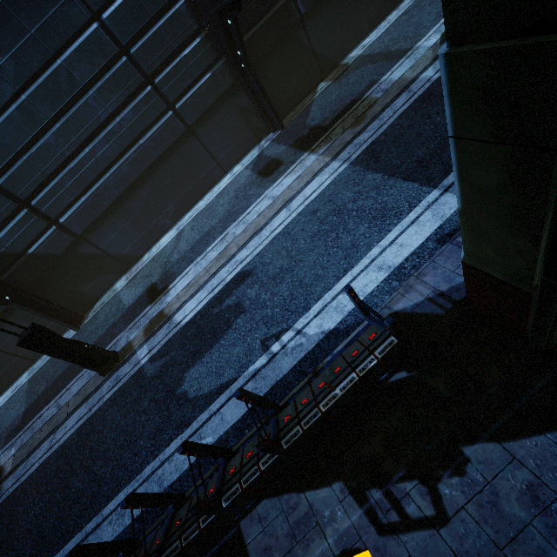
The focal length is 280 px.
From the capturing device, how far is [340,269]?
19.9ft

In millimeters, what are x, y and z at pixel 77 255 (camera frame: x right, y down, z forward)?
(-8093, -926, 11188)

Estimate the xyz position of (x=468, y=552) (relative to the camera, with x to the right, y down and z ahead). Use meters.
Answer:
(2.07, 2.98, 3.04)

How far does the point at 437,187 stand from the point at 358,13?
1078 centimetres

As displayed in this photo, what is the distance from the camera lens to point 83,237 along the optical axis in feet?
36.6

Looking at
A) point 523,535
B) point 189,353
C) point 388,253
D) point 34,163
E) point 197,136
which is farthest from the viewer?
point 197,136

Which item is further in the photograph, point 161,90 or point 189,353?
point 161,90

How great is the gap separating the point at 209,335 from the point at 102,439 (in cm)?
390

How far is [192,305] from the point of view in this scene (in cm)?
829

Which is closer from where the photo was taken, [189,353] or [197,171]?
[189,353]

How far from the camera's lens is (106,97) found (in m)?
9.11

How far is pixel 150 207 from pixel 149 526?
10324mm

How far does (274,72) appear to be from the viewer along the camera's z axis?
442 inches

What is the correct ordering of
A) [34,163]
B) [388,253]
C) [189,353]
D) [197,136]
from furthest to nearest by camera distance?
[197,136] → [34,163] → [189,353] → [388,253]

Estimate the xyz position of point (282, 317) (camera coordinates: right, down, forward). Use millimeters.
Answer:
(87, 864, 6215)

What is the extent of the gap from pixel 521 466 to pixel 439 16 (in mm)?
13351

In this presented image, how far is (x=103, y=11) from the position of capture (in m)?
8.45

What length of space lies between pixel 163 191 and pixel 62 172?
130 inches

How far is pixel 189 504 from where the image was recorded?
4.59m

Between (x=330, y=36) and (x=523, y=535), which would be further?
(x=330, y=36)

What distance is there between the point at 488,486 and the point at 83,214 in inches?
512

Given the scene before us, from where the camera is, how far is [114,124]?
955cm

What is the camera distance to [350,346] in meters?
4.64
